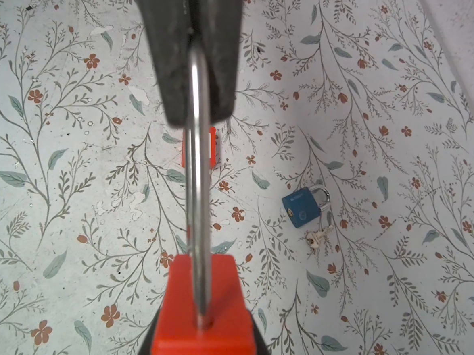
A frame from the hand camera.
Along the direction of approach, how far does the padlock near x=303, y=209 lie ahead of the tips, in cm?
20.9 centimeters
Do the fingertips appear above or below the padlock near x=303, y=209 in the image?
below
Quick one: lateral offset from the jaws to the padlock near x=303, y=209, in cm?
12.1 centimeters right
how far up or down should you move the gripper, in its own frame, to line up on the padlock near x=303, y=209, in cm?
10.1 centimeters down
